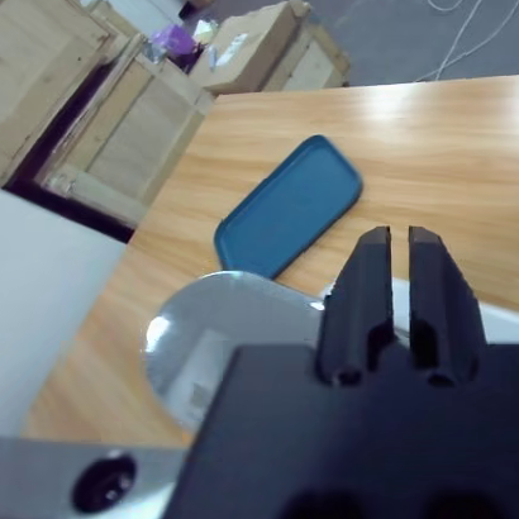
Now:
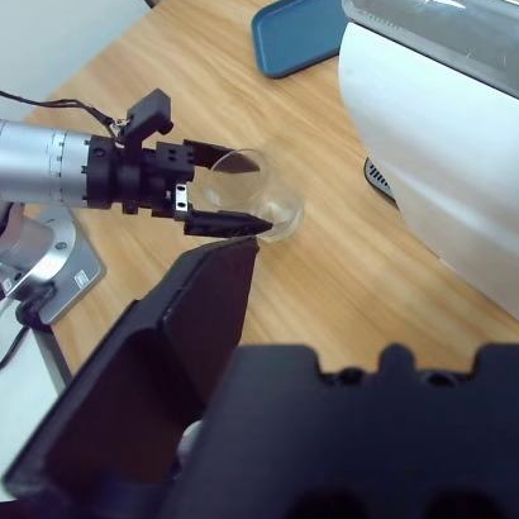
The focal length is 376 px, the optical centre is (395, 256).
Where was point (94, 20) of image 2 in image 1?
[75, 282]
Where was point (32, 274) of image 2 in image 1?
out of view
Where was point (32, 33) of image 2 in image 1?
[18, 321]
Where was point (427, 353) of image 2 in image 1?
out of view
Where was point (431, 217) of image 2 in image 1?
out of view
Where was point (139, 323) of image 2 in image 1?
on the gripper
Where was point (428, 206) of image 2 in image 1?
out of view
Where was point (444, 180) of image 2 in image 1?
out of view
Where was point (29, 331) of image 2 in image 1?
out of view
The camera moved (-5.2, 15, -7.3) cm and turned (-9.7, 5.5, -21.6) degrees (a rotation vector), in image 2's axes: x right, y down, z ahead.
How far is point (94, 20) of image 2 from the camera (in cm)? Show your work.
Match in image 1: (75, 282)
Lens distortion: too large to triangulate
Depth by eye ≈ 71.3 cm
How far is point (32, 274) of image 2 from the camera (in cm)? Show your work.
Match in image 1: out of view, so can't triangulate
Depth by eye ≈ 47.0 cm
